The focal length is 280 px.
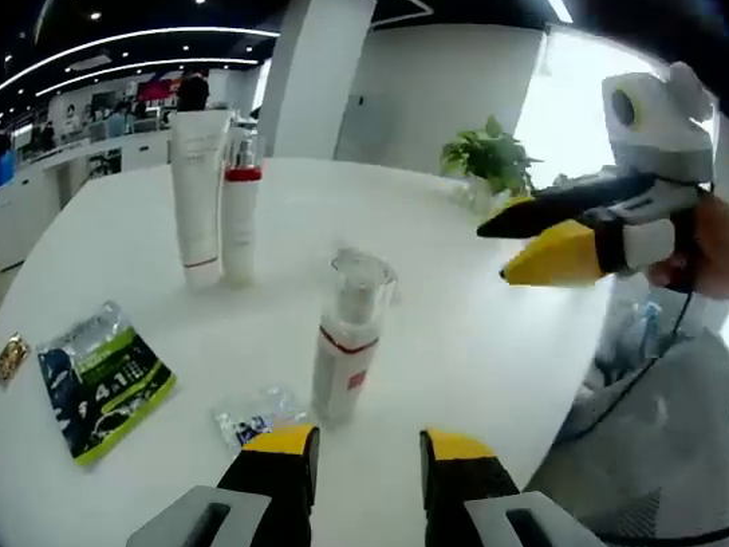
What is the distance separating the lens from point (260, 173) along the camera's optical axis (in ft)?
0.839

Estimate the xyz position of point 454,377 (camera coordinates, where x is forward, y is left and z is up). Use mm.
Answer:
(250, -87, -99)

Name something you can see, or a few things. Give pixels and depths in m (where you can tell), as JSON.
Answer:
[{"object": "tall white tube", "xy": [199, 192], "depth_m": 0.225}, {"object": "small clear packet", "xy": [259, 420]}, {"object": "pump bottle", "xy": [347, 339], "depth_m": 0.142}, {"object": "gold wrapper", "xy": [11, 357]}, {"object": "red collar", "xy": [244, 176], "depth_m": 0.245}, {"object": "potted plant", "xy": [487, 158], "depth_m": 0.913}]

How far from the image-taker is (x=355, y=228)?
51.6 cm

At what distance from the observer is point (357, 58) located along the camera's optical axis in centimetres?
225.8

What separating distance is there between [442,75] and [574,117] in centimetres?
135.6

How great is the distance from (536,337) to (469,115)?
2.558 m

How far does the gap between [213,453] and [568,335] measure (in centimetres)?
49.5

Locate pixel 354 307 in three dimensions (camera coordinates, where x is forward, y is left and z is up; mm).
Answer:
(136, 5, -16)

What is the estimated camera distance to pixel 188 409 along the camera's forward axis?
16.0cm

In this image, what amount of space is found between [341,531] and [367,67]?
12.932ft

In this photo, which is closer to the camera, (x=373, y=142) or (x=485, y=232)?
(x=485, y=232)

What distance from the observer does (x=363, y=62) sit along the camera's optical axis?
293.1 cm

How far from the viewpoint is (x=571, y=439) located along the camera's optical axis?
19.1 cm

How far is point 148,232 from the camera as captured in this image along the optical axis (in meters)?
0.356

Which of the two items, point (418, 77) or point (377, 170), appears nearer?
point (377, 170)

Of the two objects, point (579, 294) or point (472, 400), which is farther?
point (579, 294)

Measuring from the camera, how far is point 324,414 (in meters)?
0.182
